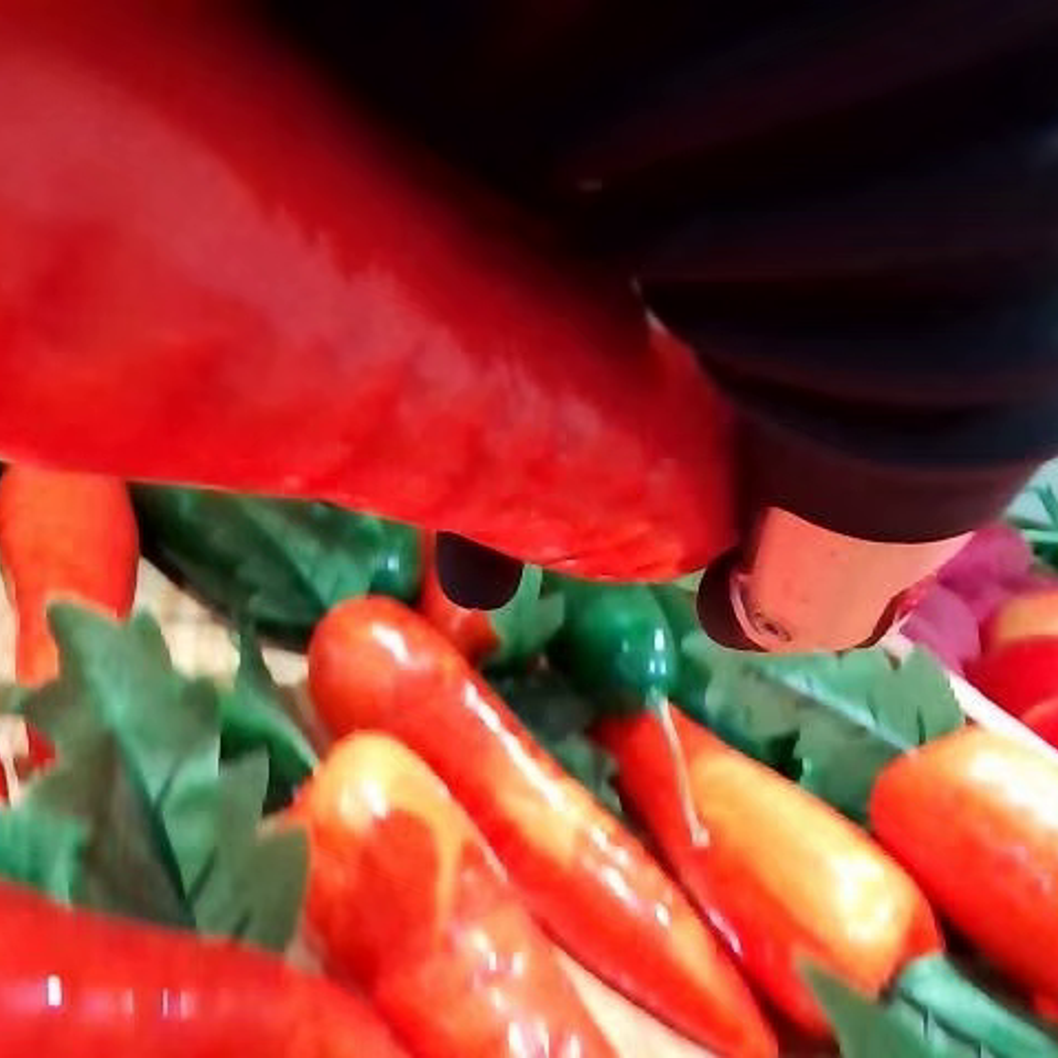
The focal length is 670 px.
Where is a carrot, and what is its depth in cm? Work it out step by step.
Pixel: (417, 915)
Opposite edges: (353, 982), (505, 880)
Size in pixels = √((505 - 353)² + (982 - 880)²) = 183 px
True size ≈ 3.2 cm
Distance = focal length · true size / size in pixels = 670 · 3.2 / 183 = 11.7 cm
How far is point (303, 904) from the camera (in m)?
0.12
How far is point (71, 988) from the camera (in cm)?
8.1
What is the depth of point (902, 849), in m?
0.16
